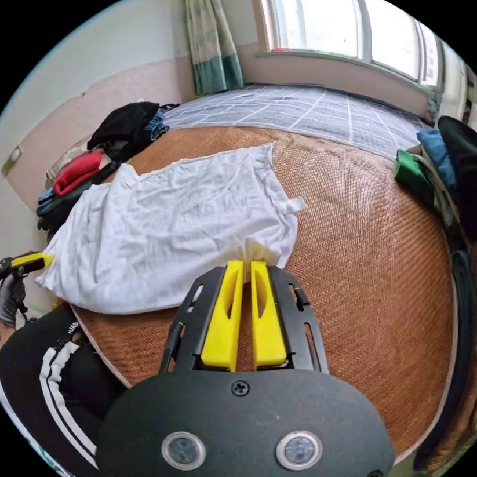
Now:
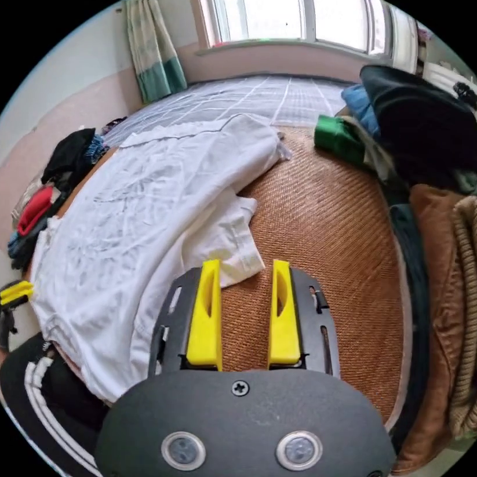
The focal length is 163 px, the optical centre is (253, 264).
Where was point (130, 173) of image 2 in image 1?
[205, 158]
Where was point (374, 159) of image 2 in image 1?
[442, 204]
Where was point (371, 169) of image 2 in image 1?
[438, 212]
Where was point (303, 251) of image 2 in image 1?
[399, 278]
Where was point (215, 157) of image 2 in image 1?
[307, 166]
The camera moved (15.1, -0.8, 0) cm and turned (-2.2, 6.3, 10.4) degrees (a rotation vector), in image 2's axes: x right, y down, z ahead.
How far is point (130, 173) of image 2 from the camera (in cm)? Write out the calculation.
Same point in image 1: (205, 158)
Lens distortion: too large to triangulate
Depth by eye ≈ 39.0 cm
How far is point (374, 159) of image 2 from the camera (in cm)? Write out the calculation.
Same point in image 1: (442, 204)
Lens distortion: too large to triangulate
Depth by eye ≈ 27.3 cm
